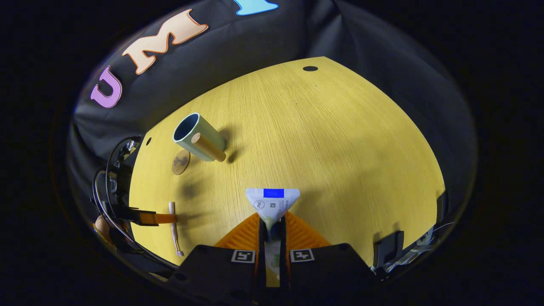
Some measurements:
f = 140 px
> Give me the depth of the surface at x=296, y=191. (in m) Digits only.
0.109
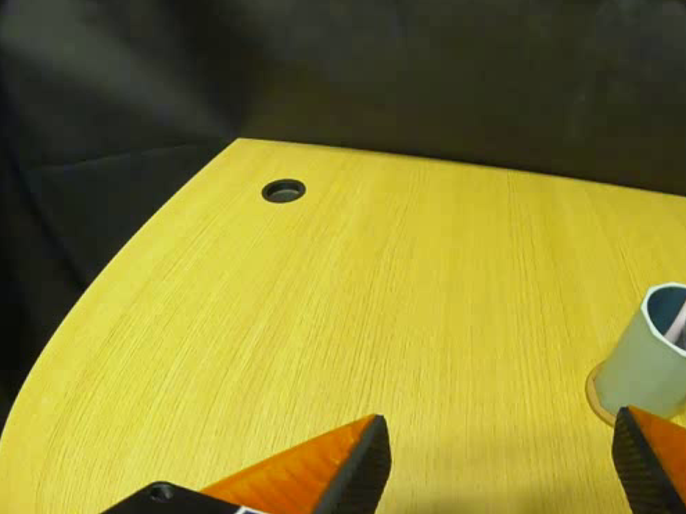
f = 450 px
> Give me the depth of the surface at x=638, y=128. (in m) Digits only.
0.475
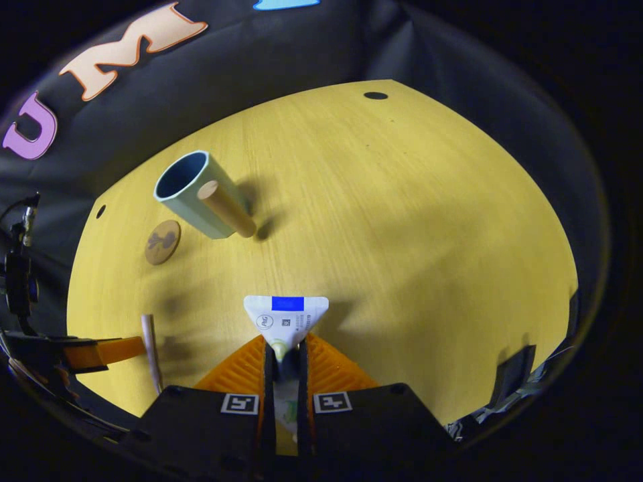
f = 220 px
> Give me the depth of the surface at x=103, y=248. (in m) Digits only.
0.315
